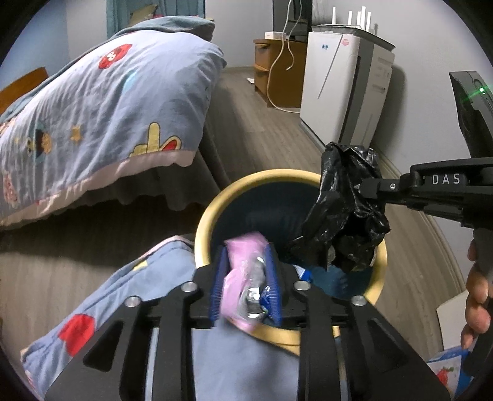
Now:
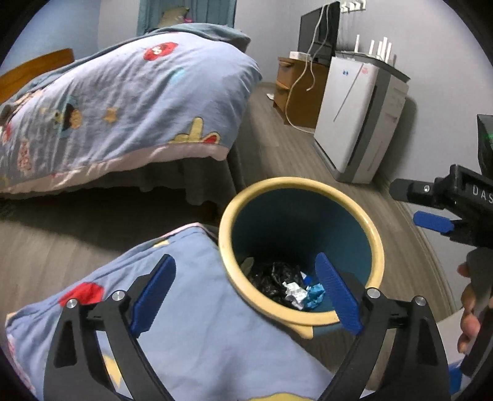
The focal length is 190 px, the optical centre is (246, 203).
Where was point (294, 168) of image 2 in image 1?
[282, 152]
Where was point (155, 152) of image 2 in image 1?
[120, 167]
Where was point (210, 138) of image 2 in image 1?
[169, 144]
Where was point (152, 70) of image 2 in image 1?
[107, 79]
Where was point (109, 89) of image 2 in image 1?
[71, 107]
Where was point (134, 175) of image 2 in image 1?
[112, 189]
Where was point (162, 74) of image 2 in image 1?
[116, 81]
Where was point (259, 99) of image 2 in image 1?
[238, 85]
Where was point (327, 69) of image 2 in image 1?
[305, 46]
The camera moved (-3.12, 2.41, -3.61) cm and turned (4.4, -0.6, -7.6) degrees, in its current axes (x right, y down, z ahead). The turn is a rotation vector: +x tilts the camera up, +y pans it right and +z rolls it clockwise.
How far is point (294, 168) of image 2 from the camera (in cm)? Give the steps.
In image 1: (282, 152)
Lens distortion: small
Corrected for the turn = (282, 152) rotated by (-4.4, 0.6, 7.6) degrees = (289, 172)
Shift in x = 289 - 294 = -5 px, too small to triangulate
Depth ≈ 86.9 cm
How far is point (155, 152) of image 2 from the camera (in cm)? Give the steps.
In image 1: (120, 167)
Lens distortion: too large to triangulate
Depth ≈ 28.0 cm
